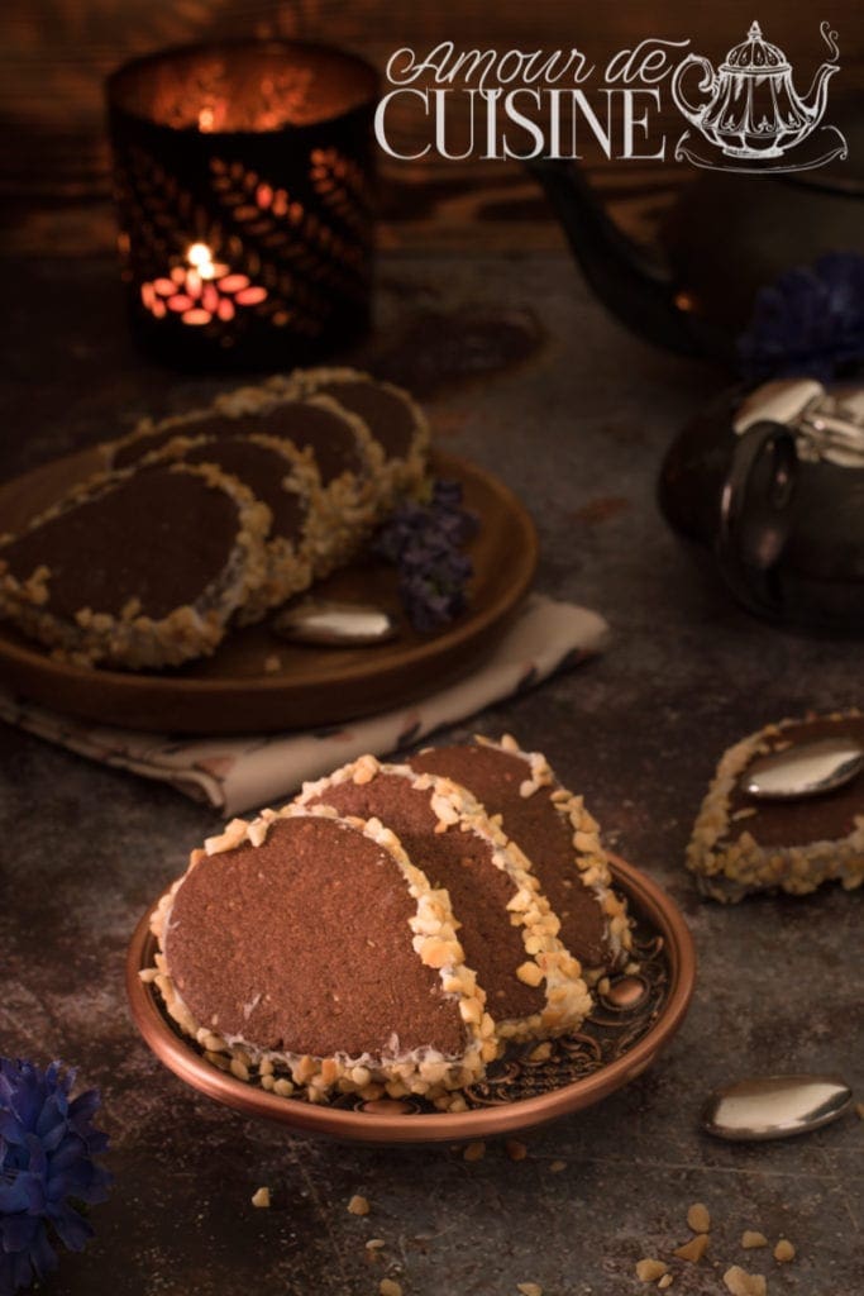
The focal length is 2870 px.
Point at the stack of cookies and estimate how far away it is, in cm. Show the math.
Pixel: (395, 925)
Opposite edges: (162, 991), (609, 871)
Size in the image = √((609 - 162)² + (991 - 871)²) = 463 px
Actual size ≈ 8.5 cm
Depth = focal length × actual size / size in the image = 2870 × 8.5 / 463 = 52.7 cm
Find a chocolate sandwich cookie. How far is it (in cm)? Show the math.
Pixel: (320, 962)
Opposite edges: (180, 878), (483, 1061)
Size in the image = √((483 - 180)² + (1061 - 878)²) = 354 px
Actual size ≈ 6.4 cm
Depth = focal length × actual size / size in the image = 2870 × 6.4 / 354 = 51.9 cm
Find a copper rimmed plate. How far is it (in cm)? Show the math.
Pixel: (510, 1078)
Opposite edges: (192, 1086), (686, 1013)
Size in the image = √((686 - 192)² + (1086 - 1013)²) = 499 px
Actual size ≈ 9.1 cm
Depth = focal length × actual size / size in the image = 2870 × 9.1 / 499 = 52.3 cm
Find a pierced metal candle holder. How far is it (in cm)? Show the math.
Pixel: (246, 200)
Opposite edges: (239, 42), (251, 368)
Size in the image = √((251 - 239)² + (368 - 42)²) = 326 px
Actual size ≈ 9.4 cm
Depth = focal length × actual size / size in the image = 2870 × 9.4 / 326 = 82.8 cm
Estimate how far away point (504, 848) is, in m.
0.537
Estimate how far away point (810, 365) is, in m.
0.688
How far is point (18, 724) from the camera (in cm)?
67.3
